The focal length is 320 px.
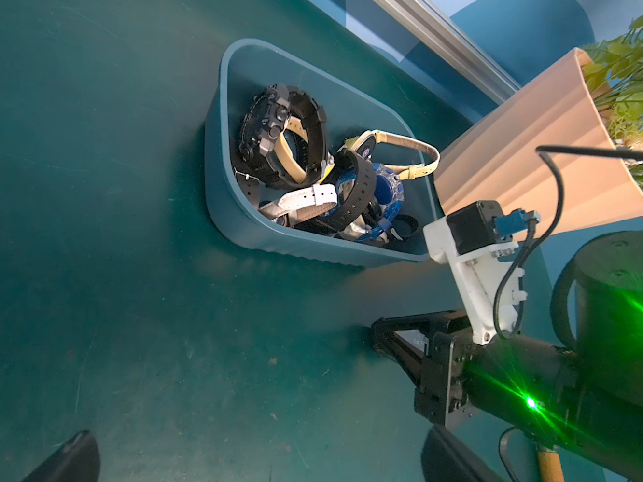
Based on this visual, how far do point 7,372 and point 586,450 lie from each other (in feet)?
1.030

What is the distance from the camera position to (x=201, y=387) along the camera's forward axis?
8.52 inches

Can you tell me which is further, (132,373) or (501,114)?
(501,114)

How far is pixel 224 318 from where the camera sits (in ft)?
0.790

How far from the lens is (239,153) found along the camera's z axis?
0.261 m

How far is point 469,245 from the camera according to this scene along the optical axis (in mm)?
237

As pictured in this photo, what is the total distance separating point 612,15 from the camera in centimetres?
53.5

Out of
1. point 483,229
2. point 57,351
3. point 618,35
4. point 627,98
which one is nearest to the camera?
point 57,351

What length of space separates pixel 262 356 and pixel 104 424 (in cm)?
11.6

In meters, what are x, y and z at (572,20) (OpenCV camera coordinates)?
(0.346, -0.295, 0.533)

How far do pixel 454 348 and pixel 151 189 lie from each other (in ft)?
0.809

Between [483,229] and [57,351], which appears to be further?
[483,229]

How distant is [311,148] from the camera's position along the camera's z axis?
0.280 meters

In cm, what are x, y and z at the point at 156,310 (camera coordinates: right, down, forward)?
(-11.6, 4.6, 20.9)

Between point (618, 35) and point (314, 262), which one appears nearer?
point (314, 262)

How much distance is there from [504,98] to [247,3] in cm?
44.3

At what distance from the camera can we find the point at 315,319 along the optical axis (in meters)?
0.300

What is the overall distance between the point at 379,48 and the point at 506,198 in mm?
270

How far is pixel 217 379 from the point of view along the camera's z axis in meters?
0.226

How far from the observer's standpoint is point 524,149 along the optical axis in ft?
1.364

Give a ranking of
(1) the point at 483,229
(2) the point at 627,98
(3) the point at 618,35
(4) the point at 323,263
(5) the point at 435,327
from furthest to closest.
(3) the point at 618,35 → (2) the point at 627,98 → (4) the point at 323,263 → (5) the point at 435,327 → (1) the point at 483,229

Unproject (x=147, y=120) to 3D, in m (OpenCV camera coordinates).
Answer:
(-0.141, -0.092, 0.240)
